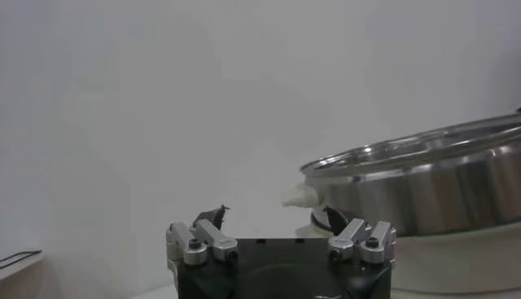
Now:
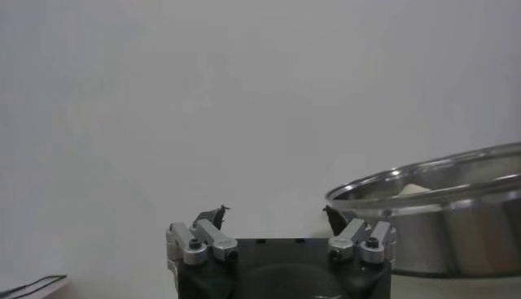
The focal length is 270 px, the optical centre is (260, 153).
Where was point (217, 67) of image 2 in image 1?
[197, 41]
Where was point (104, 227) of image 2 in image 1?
[79, 202]
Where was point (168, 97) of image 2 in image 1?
[145, 71]
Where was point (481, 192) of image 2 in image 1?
[438, 157]
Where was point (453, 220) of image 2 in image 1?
[413, 184]
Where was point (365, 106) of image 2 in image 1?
[344, 86]
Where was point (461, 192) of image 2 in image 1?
[421, 158]
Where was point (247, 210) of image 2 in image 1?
[226, 186]
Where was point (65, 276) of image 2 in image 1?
[40, 251]
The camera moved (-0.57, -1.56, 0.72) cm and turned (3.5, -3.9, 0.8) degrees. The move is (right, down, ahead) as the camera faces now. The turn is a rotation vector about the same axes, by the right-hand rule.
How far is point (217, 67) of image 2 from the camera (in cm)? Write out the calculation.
Match in image 1: (197, 41)
Lens distortion: small
Corrected for the turn = (197, 41) rotated by (-3.5, 3.9, -0.8) degrees = (216, 62)
Disparity in y = 62 - 67 = -5 px, too small to triangulate
Depth by eye ≈ 63.7 cm
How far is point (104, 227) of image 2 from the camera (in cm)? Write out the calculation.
Match in image 1: (79, 202)
Lens distortion: small
Corrected for the turn = (79, 202) rotated by (-3.5, 3.9, -0.8) degrees = (103, 219)
Disparity in y = 219 - 227 = -8 px, too small to triangulate
Depth by eye ≈ 59.3 cm
